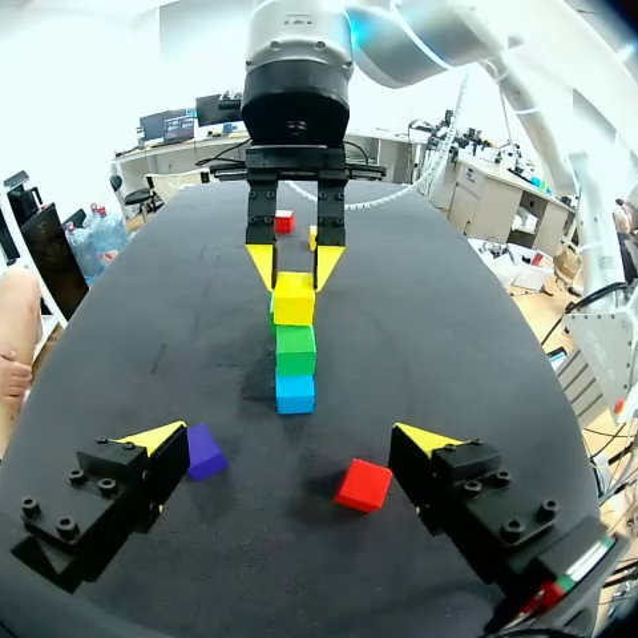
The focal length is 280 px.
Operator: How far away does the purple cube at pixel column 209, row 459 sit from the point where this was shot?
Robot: Estimated at 180 millimeters.
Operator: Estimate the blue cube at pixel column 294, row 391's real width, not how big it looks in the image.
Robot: Close to 29 millimeters.
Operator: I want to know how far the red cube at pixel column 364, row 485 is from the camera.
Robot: I'd say 163 millimeters.
